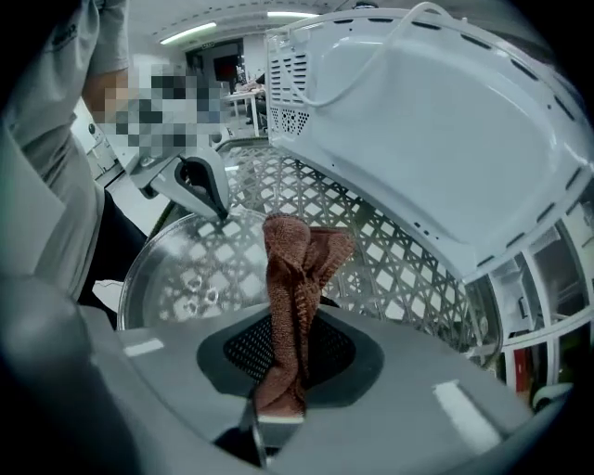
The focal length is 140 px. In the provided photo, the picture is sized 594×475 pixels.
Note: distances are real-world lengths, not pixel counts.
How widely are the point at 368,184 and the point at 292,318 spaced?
184 mm

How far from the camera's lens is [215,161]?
16.4 centimetres

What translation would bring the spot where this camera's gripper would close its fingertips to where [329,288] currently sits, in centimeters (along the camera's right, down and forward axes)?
(4.6, 0.9, 5.2)

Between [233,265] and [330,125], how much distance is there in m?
0.21

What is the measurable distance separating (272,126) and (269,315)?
13.50 inches

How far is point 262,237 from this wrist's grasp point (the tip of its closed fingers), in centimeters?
10.8

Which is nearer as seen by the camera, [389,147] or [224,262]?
[389,147]

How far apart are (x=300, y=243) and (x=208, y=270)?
0.14 meters

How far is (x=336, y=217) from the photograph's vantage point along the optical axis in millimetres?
221

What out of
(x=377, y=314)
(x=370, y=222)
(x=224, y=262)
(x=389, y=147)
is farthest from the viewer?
(x=370, y=222)

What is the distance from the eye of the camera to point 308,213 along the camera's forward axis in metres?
0.22

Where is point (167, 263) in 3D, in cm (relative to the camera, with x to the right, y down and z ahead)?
(-18.3, 4.0, 15.6)

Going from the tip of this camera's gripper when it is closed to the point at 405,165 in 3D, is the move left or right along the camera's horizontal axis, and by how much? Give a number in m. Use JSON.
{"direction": "right", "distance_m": 0.113}

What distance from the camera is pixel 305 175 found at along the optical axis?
28.4 cm

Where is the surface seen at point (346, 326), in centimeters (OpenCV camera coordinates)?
(2.8, 5.0, 6.7)

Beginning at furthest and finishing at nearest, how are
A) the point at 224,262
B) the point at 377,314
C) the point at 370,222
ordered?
1. the point at 370,222
2. the point at 224,262
3. the point at 377,314

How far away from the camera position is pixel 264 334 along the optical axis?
0.253 ft

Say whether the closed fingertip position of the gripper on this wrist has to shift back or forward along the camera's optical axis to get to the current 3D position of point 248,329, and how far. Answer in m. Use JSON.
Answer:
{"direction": "back", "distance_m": 0.040}

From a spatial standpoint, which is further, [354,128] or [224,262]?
[224,262]

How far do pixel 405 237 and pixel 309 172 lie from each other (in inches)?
9.01

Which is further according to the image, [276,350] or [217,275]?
[217,275]

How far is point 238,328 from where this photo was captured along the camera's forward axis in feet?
0.21

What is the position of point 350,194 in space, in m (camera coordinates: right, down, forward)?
(0.104, -0.081, 0.254)

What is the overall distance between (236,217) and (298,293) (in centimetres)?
17.2

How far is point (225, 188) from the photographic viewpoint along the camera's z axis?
173mm

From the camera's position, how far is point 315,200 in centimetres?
24.2

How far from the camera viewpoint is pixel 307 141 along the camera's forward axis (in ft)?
0.71
